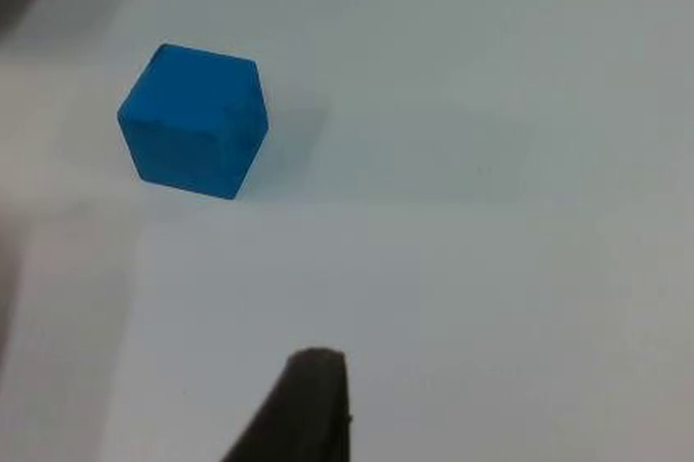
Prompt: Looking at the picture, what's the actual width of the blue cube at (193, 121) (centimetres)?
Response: 7.4

